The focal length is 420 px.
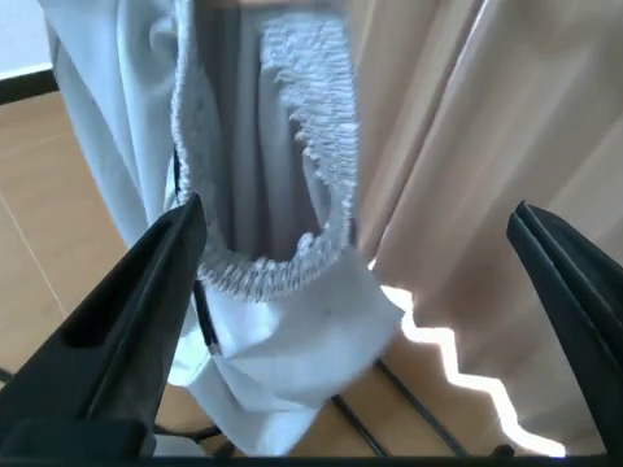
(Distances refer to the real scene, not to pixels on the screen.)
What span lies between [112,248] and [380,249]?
2.658 ft

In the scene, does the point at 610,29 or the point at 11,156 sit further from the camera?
the point at 11,156

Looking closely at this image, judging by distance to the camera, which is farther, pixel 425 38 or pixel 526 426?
pixel 526 426

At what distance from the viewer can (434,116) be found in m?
0.857

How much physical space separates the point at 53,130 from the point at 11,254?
0.553 m

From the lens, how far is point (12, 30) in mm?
1596

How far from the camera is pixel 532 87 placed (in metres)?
0.682

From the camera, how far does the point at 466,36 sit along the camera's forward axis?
725 millimetres

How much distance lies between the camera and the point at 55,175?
1459mm

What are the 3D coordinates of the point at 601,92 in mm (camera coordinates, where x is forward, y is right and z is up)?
(614, 437, 212)

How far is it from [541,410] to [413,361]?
1.078 ft

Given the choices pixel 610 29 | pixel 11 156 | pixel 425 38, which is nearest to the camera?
pixel 610 29

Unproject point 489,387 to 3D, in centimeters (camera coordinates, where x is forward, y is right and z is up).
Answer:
(109.1, 47.1, -40.6)

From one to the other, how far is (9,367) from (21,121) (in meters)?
0.978

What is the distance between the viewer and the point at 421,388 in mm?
1088

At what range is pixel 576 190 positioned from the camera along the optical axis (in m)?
0.714

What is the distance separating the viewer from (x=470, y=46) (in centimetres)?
72.4

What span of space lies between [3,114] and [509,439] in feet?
6.554

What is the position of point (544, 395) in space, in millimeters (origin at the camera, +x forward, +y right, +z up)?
(993, 564, -391)

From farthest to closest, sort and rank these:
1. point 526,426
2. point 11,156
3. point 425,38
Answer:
point 11,156
point 526,426
point 425,38

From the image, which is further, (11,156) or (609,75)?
(11,156)

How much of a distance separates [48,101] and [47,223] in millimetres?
617

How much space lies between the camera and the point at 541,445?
101.6cm
